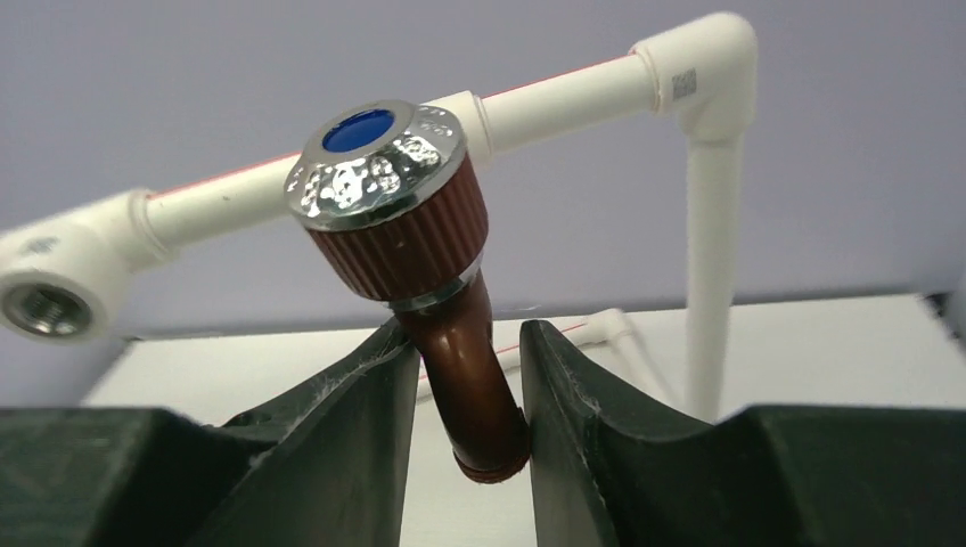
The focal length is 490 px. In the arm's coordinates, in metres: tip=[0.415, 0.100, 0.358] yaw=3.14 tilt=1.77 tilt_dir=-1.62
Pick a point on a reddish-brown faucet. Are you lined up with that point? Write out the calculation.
Reddish-brown faucet: at (384, 196)
Spot straight below the gripper: (470, 331)
Error right in the image ≈ -0.001 m
Error up in the image ≈ -0.029 m (measured in the arm's xy plane; from this camera angle, the point appears above the landing spot)
Image right, in the arm's axes = (cos(yaw), sin(yaw)) = (cos(3.14), sin(3.14)) = (-1.000, 0.002)
Image up, in the arm's axes = (-sin(yaw), cos(yaw)) = (-0.002, -1.000)
Move = error right × image right + error up × image up = -0.001 × (-1.000, 0.002) + (-0.029) × (-0.002, -1.000) = (0.001, 0.029) m
Target = tip + move = (0.415, 0.100) + (0.001, 0.029) = (0.416, 0.129) m
Distance to move = √(0.001² + 0.029²) = 0.029 m
Lined up (within 0.02 m)? 0.029 ≥ 0.02, so no
